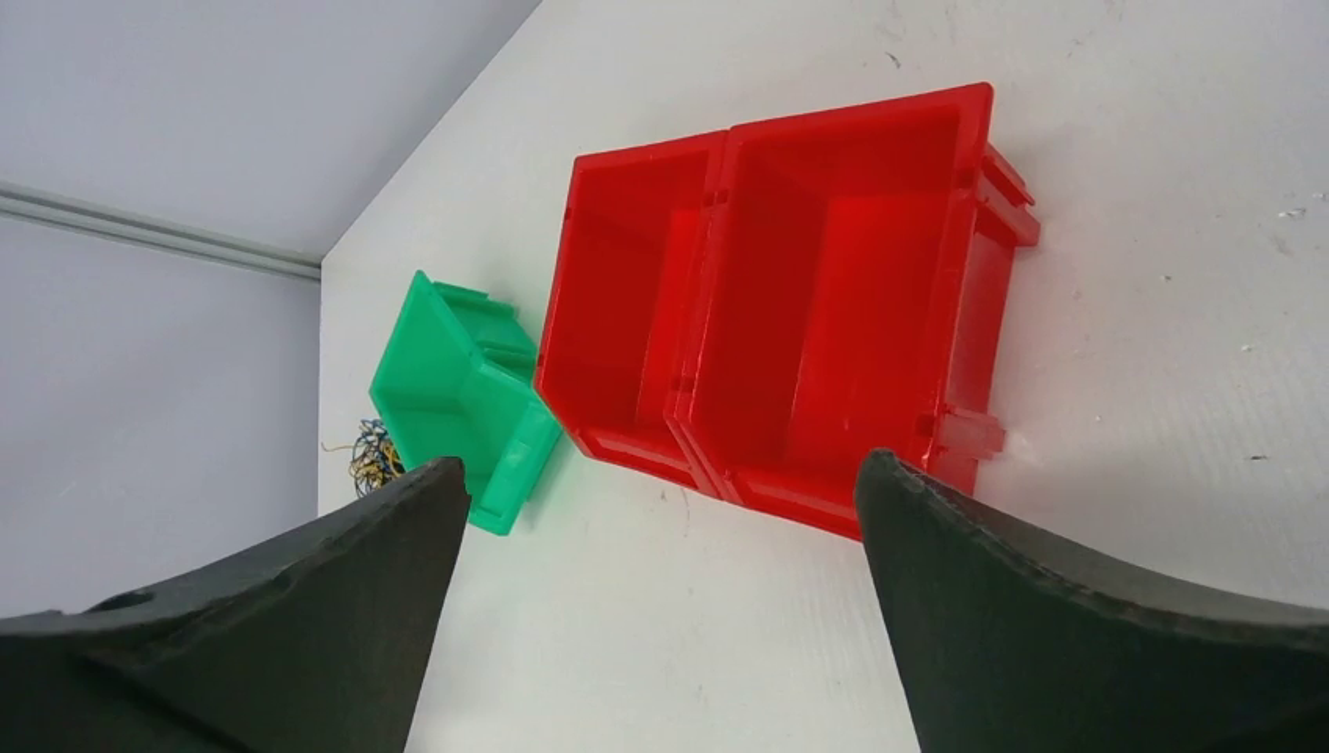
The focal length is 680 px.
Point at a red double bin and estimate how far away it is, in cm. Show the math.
Position in the image: (782, 278)
Endpoints: (752, 506), (820, 114)
Size in the image = √((820 - 752)² + (506 - 114)²) = 398 px
Actual size ≈ 17.9 cm
Depth = focal length · actual size / size in the image = 680 · 17.9 / 398 = 30.6 cm
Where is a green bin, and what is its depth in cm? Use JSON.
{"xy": [455, 399], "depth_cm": 60.2}
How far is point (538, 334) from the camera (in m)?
0.545
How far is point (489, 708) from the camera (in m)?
0.527
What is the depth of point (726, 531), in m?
0.386
